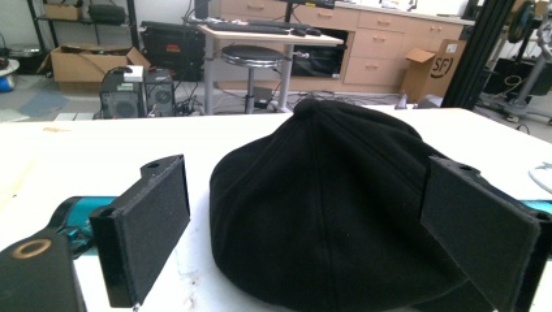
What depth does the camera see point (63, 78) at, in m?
Its depth is about 2.101 meters.
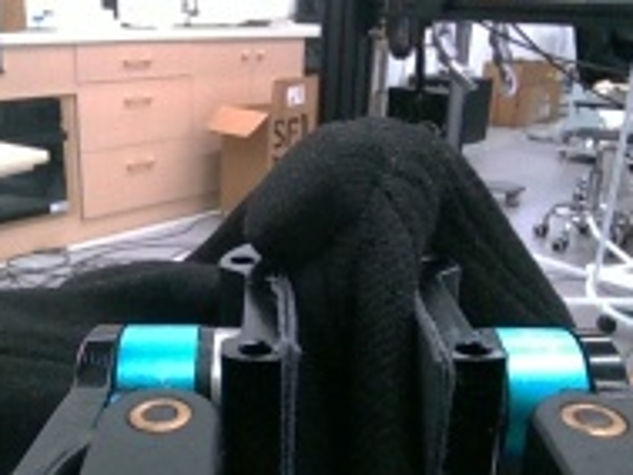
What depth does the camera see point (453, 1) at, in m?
Its depth is about 1.292 meters.
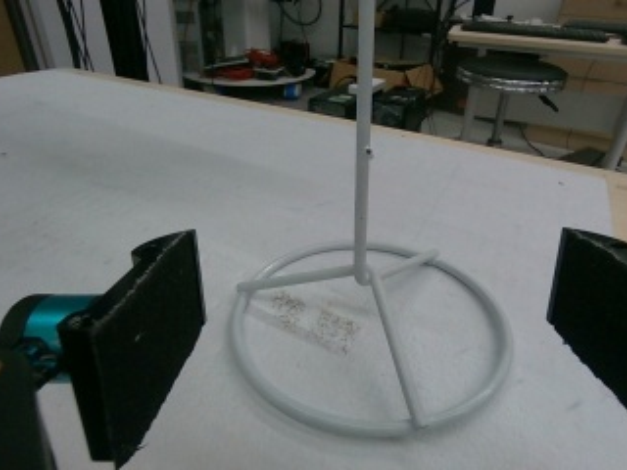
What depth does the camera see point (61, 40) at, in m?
Its depth is about 1.324 meters.
